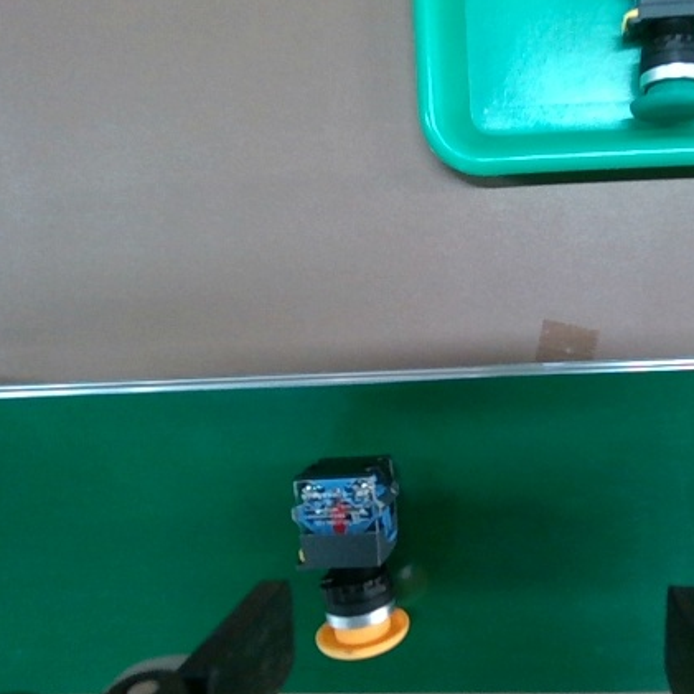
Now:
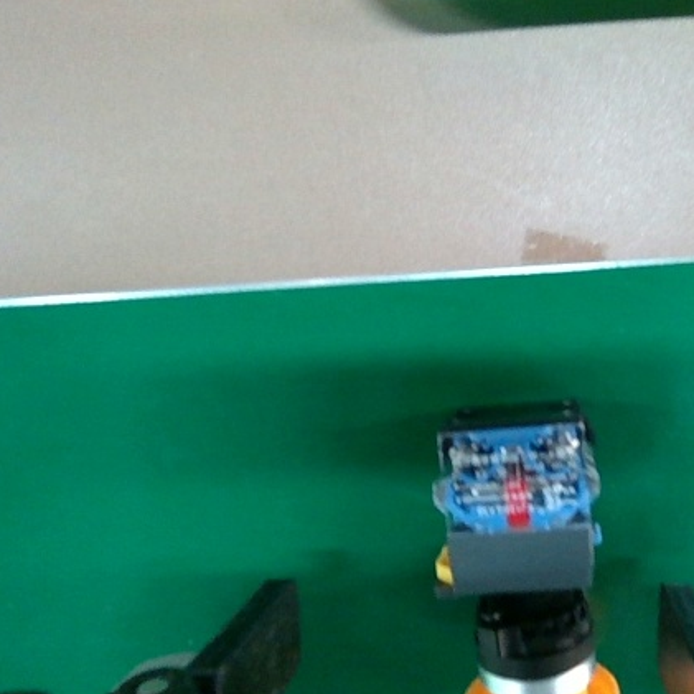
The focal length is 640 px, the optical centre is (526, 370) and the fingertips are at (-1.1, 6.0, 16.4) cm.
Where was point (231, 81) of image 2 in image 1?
[337, 217]
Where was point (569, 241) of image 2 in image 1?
[572, 328]
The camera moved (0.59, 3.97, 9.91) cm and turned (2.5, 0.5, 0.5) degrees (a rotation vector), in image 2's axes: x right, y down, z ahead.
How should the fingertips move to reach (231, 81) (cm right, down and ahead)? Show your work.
In image 1: (337, 217)
Lens distortion: small
Without the rotation = (337, 217) rotated by (-2.5, -0.5, -0.5) degrees = (332, 248)
Shift in y = 248 − 81 = 167 px
Pixels from centre = 248 − 370 = -122 px
Depth = (focal length × move down − pixels from centre × move ahead) / shift = (640 × 3.97 − (-122) × 9.91) / 167 = (2540.8 − (-1209.02)) / 167 = 3749.82 / 167 = 22.5 cm
Right of the camera ≈ -10.5 cm
Down from the camera ≈ -10.3 cm
Offset = (right, down, depth) − fingertips = (-10.5, -10.3, 22.5) − (-1.1, 6.0, 16.4) = (-9.4, -16.3, 6.1) cm
Between the fingers? no
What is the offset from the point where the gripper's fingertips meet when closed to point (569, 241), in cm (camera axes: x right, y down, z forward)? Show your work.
In image 1: (572, 328)
Lens distortion: small
Without the rotation = (572, 328) rotated by (-2.5, -0.5, -0.5) degrees = (566, 356)
Shift in y = 356 − 241 = 115 px
Pixels from centre = 356 − 370 = -14 px
Depth = (focal length × move down − pixels from centre × move ahead) / shift = (640 × 3.97 − (-14) × 9.91) / 115 = (2540.8 − (-138.74)) / 115 = 2679.54 / 115 = 23.3 cm
Right of the camera = (x − centre x) × depth / focal length = (569 − 526) × 23.3 / 640 = 1.6 cm
Down from the camera = (y − centre y) × depth / focal length = (241 − 370) × 23.3 / 640 = -4.7 cm
Offset = (right, down, depth) − fingertips = (1.6, -4.7, 23.3) − (-1.1, 6.0, 16.4) = (2.7, -10.7, 6.9) cm
Between the fingers? no
